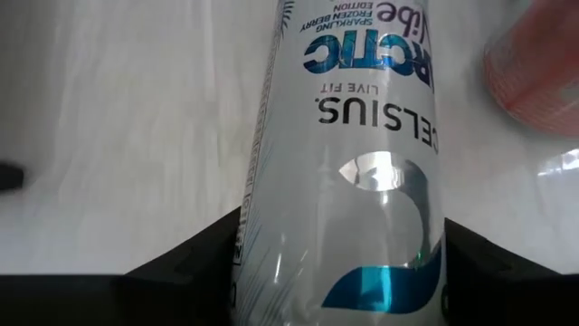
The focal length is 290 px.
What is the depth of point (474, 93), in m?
0.141
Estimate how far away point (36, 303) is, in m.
0.036
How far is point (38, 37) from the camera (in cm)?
16.4
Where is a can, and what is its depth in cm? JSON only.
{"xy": [338, 259], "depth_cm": 5.8}
